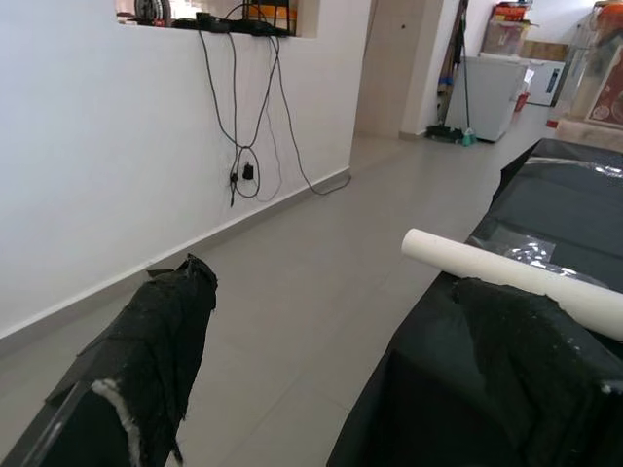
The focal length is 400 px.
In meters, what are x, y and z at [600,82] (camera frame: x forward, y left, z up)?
(1.031, -0.734, 0.394)

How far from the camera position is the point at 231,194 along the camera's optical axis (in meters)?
1.580

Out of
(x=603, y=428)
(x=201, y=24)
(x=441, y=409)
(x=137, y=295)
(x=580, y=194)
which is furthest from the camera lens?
(x=201, y=24)

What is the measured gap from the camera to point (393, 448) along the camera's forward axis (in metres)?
0.245

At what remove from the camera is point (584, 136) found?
3.422 feet

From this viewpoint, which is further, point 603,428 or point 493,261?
point 493,261

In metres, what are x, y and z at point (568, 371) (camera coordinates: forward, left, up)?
(0.065, -0.041, -0.022)

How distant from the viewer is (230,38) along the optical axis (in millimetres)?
1308

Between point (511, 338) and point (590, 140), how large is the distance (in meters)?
1.203

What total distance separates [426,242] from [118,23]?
102.5 centimetres

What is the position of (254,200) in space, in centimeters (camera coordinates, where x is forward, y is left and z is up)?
(172.2, 26.4, 14.4)

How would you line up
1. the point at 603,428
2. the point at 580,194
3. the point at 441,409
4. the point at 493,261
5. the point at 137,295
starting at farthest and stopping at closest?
the point at 580,194 → the point at 493,261 → the point at 441,409 → the point at 137,295 → the point at 603,428

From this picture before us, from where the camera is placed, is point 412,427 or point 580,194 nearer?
point 412,427

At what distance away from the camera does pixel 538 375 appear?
0.071m

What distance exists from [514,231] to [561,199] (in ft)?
0.453

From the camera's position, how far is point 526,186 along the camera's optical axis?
560 mm

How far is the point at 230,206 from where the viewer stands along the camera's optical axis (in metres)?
1.601

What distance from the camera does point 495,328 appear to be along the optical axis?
8.4 centimetres

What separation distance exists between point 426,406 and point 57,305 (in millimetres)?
1213

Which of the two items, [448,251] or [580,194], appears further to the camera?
[580,194]

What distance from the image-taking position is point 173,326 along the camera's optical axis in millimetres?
75

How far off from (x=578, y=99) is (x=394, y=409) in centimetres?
117.0

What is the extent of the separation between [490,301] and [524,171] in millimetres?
627
